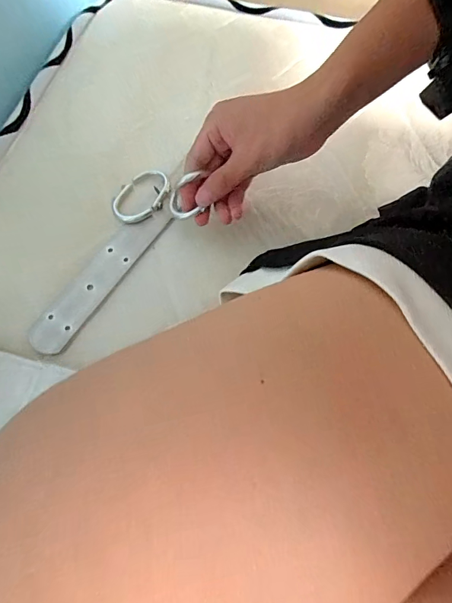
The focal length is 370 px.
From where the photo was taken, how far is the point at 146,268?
0.328m

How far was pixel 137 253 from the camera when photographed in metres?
0.330

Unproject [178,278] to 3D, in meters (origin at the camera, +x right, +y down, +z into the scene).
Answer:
(-0.042, -0.021, 0.333)

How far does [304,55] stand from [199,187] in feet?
0.855

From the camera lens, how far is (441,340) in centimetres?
14.7

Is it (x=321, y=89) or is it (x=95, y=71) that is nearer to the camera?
(x=321, y=89)

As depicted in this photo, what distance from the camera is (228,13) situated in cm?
47.3

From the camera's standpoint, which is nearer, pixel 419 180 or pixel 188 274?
pixel 188 274

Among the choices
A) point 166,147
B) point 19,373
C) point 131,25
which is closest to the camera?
point 19,373

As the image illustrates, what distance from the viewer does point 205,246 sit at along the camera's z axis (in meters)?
0.344

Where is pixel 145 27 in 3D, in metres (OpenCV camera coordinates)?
(-0.100, -0.339, 0.457)

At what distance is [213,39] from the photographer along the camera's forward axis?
454mm

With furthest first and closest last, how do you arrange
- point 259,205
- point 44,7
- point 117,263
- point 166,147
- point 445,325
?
point 44,7 > point 166,147 > point 259,205 > point 117,263 > point 445,325

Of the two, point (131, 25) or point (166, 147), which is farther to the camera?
point (131, 25)

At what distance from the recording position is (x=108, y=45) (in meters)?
0.434

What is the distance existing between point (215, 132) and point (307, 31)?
0.283m

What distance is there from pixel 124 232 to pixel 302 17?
0.377 m

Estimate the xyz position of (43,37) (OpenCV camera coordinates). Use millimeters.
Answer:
(-301, -436, 611)

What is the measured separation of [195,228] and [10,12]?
50.5 centimetres

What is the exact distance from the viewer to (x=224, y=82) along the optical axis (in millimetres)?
424

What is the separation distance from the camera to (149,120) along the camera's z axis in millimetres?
408

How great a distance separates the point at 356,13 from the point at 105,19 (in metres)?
0.319
